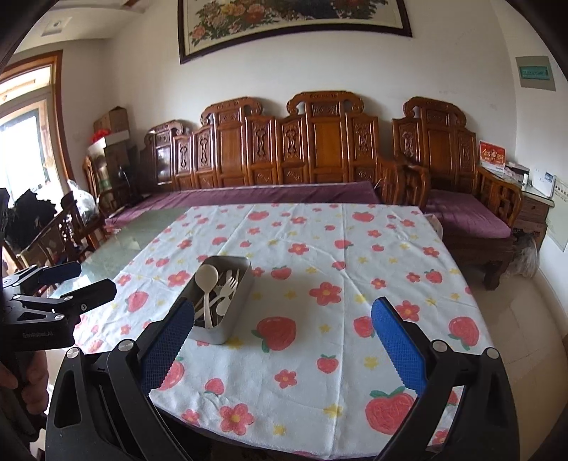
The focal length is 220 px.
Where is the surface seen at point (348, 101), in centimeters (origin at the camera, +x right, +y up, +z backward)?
(43.0, 91.0, -118.7)

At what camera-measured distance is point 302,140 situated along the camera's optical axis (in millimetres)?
1362

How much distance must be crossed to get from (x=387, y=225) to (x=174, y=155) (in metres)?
1.75

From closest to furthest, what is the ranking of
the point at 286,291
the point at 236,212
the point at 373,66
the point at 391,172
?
1. the point at 286,291
2. the point at 236,212
3. the point at 391,172
4. the point at 373,66

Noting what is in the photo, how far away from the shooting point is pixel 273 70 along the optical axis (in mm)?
1206

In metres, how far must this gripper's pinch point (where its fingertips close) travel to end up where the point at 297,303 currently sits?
0.32

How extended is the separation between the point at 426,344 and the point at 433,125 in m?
1.62

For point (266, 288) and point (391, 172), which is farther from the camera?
point (391, 172)

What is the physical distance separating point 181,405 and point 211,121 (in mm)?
1735

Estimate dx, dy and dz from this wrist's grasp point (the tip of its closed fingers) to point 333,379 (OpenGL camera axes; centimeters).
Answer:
(7.8, -18.2, -15.4)

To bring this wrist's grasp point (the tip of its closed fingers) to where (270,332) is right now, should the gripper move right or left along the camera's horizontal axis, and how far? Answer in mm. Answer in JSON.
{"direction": "left", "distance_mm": 24}

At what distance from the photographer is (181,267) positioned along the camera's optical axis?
57.6 cm

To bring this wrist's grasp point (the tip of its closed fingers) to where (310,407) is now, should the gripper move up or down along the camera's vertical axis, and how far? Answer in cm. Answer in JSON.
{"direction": "down", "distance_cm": 21.0}

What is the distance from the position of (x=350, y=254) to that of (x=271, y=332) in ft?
0.97

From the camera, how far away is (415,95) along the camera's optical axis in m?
1.05

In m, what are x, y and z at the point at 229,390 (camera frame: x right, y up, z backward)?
(-0.085, -0.241, -0.280)

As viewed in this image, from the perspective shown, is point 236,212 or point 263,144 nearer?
point 236,212

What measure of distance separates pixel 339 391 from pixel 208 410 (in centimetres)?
20.5

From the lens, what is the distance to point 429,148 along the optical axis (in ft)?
3.74

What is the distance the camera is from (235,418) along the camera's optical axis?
0.24 meters

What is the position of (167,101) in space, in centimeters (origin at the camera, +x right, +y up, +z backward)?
(-101.7, 121.6, -145.5)

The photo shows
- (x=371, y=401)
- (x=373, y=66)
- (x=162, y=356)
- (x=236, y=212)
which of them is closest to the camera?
(x=162, y=356)

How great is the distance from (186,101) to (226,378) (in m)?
1.93

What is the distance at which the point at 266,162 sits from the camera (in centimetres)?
146.9

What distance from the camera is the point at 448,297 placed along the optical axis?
1.222ft

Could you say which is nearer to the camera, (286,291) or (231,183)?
(286,291)

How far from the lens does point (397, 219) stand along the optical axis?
0.69 metres
